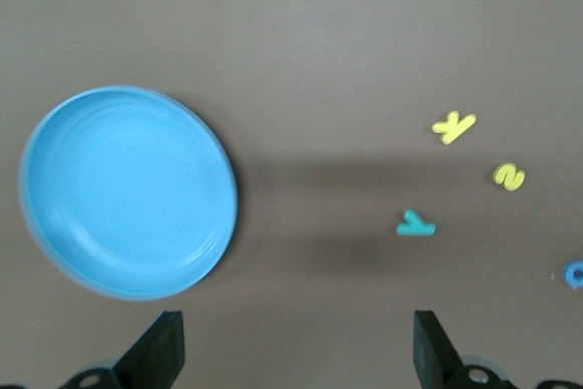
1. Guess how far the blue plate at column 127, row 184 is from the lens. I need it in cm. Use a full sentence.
From where the picture was taken, the blue plate at column 127, row 184 is about 36.7 cm away.
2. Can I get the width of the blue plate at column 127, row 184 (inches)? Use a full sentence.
In reality, the blue plate at column 127, row 184 is 7.8 in wide.
